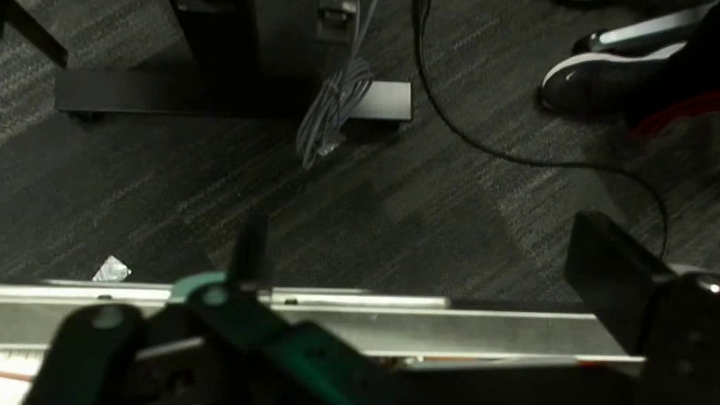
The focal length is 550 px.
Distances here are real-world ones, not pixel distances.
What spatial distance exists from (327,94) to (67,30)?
1.833 ft

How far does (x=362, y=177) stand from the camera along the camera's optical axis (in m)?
1.14

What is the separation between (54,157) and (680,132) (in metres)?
1.31

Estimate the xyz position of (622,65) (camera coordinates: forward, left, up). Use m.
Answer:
(1.153, -0.534, 0.278)

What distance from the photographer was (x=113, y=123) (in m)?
1.11

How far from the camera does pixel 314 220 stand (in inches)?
43.94

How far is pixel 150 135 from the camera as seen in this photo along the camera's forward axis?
1.11m

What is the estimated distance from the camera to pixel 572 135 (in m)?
1.21

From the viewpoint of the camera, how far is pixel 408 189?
114.9cm

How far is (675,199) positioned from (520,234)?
1.162ft

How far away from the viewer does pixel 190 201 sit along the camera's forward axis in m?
1.09

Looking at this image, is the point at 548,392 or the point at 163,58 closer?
the point at 548,392

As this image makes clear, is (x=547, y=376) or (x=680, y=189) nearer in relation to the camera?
(x=547, y=376)

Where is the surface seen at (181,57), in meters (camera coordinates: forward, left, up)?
(1.148, 0.369, 0.298)

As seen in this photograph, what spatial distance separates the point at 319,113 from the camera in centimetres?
109.8

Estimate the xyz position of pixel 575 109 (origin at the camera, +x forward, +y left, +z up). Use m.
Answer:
(1.214, -0.464, 0.200)

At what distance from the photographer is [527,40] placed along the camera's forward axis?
123.9cm

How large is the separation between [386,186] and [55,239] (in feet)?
2.15

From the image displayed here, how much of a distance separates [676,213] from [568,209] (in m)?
0.24

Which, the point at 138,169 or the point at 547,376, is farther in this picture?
the point at 138,169

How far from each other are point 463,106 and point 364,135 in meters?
0.22
